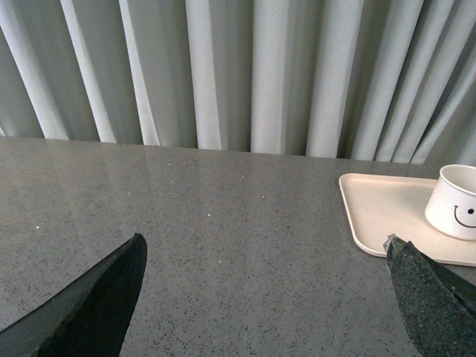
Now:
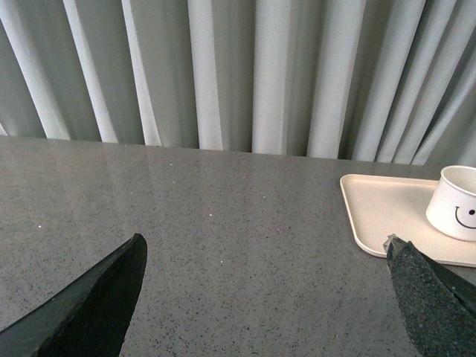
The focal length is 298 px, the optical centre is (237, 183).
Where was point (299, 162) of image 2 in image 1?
[298, 161]
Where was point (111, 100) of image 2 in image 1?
[109, 99]
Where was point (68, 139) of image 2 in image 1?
[66, 139]
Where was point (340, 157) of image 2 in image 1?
[339, 156]
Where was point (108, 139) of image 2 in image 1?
[106, 139]
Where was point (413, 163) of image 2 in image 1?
[412, 162]
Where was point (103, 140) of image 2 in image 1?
[102, 141]
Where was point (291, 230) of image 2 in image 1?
[289, 230]
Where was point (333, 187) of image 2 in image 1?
[332, 186]
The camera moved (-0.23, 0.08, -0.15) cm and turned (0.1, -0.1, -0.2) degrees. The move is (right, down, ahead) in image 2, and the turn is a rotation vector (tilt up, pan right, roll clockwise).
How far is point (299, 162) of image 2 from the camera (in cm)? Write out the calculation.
In image 1: (298, 161)
Lens distortion: small
Without the rotation = (298, 161) rotated by (-0.1, 0.1, 0.2) degrees = (299, 162)
Shift in x = 299 - 299 = 0 px, too small to triangulate
Depth ~ 66.7 cm
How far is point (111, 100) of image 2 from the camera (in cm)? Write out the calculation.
In image 1: (109, 99)
Lens distortion: small
Without the rotation = (109, 99) rotated by (-0.1, 0.1, 0.2) degrees = (110, 99)
Shift in x = 110 - 111 = -1 px, too small to triangulate
Depth ~ 67.9 cm
